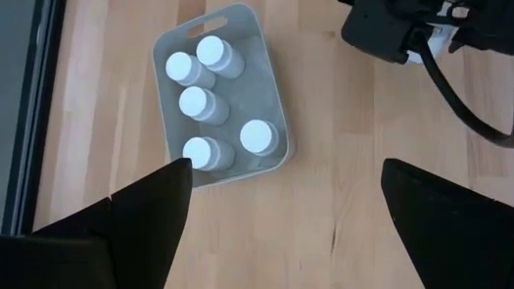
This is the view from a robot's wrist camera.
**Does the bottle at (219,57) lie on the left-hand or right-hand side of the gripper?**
left

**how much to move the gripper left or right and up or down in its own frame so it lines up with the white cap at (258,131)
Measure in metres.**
right: 0.001 metres, then down: 0.077 metres

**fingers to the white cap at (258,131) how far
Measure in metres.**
0.232 metres

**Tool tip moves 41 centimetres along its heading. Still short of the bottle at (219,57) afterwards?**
no

